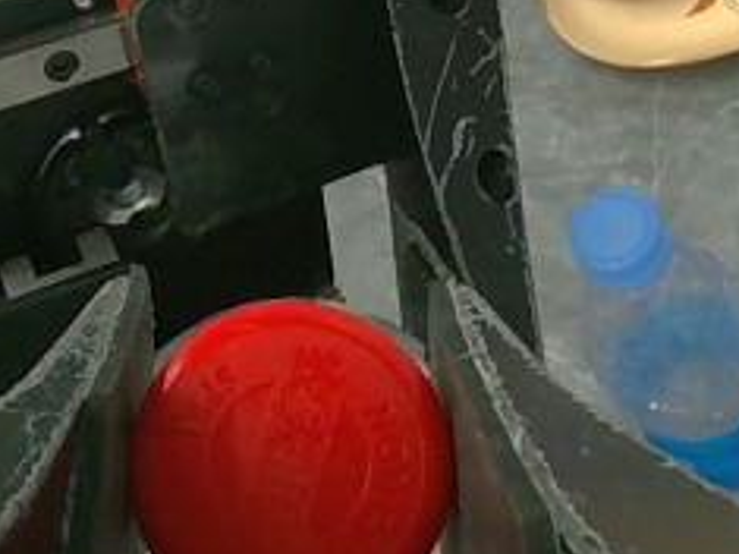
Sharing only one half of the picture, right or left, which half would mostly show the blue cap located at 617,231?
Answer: right
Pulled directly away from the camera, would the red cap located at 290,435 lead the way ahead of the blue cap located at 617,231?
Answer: no
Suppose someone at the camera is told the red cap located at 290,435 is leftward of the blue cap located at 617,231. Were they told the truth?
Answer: yes
